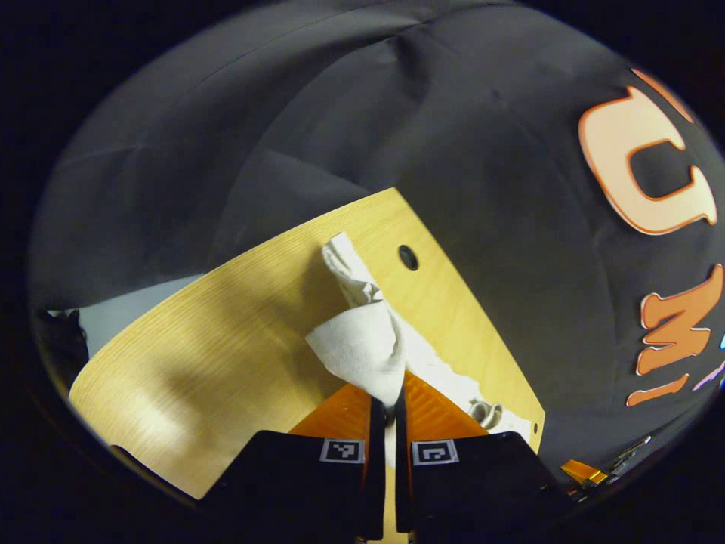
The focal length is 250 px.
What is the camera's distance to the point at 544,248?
370 mm

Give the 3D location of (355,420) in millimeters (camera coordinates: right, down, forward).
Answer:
(-5, 72, 86)

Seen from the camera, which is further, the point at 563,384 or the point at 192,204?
the point at 563,384

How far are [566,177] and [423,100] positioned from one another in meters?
0.292

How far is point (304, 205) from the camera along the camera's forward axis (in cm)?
50.5

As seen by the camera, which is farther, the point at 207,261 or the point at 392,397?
the point at 207,261

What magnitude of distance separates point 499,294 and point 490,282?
0.040m

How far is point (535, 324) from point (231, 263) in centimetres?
62.3

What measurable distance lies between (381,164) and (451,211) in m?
0.186

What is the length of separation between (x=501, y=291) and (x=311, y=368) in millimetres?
460

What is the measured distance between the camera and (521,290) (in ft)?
1.476

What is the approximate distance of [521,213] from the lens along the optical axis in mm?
368

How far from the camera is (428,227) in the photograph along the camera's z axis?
1.708 feet

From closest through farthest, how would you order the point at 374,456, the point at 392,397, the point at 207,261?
the point at 374,456 < the point at 392,397 < the point at 207,261

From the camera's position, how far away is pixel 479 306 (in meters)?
0.545

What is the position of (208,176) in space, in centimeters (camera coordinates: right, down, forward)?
(-28.6, -19.6, 34.4)

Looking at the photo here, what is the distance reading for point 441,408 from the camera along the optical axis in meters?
0.091

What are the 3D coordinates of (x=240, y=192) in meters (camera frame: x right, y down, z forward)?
(-0.247, -0.179, 0.416)

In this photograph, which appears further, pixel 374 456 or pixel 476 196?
pixel 476 196

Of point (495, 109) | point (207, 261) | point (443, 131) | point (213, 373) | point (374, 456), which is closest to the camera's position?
point (374, 456)

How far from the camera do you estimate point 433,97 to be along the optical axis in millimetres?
302

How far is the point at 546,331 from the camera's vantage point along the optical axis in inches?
17.75

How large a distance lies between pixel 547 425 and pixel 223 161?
1.449 meters
